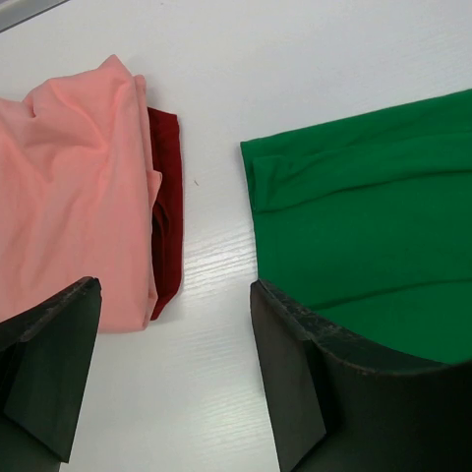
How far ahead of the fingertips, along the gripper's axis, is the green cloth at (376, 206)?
Roughly 15.4 centimeters.
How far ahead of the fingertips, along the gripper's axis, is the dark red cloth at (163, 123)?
Roughly 24.4 centimeters.
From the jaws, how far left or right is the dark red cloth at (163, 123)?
Left by 1.7 centimeters.
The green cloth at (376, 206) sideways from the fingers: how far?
Right by 17.2 centimeters.
